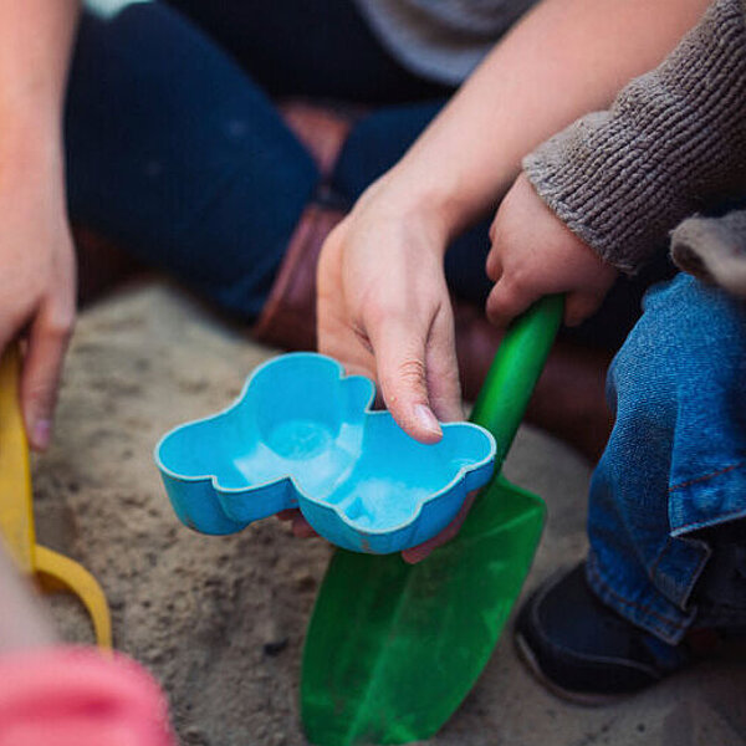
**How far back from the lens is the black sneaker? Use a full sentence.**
The camera is separated from the black sneaker by 22.2 inches.

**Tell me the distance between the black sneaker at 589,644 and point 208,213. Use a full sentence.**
The Euclidean distance from the black sneaker at 589,644 to point 208,213 measures 10.8 inches.

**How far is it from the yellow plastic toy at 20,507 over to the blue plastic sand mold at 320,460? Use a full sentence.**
From the yellow plastic toy at 20,507 to the blue plastic sand mold at 320,460 it is 4.8 inches.

